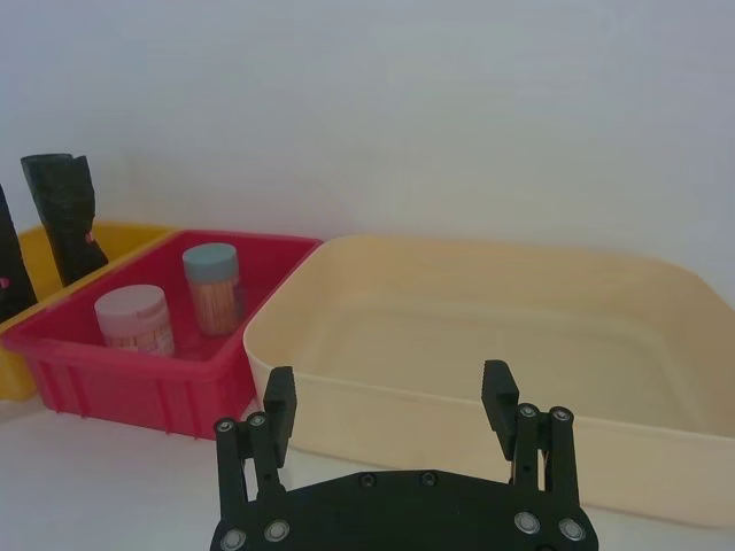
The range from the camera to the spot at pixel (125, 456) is 329 mm.
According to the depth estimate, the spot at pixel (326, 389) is 283 mm from the camera.
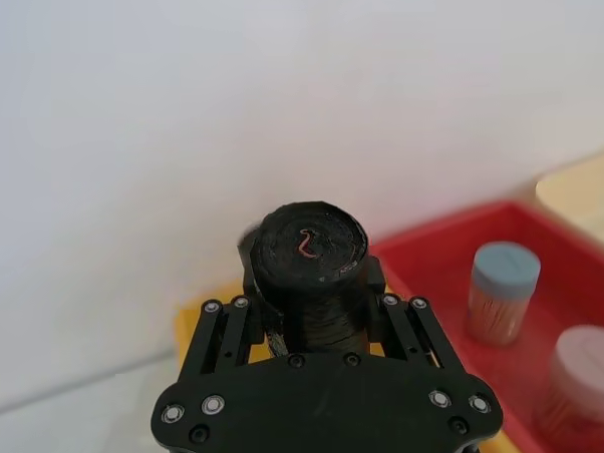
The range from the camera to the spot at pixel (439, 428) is 99 mm.
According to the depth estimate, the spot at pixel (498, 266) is 319 mm from the camera.
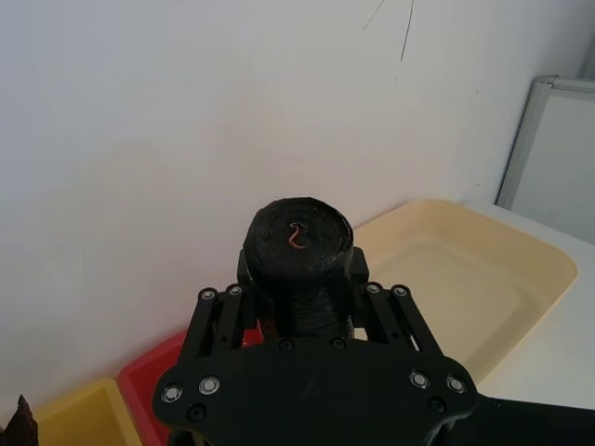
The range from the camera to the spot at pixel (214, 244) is 415 mm.
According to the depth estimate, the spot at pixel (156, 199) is 349 mm from the camera.
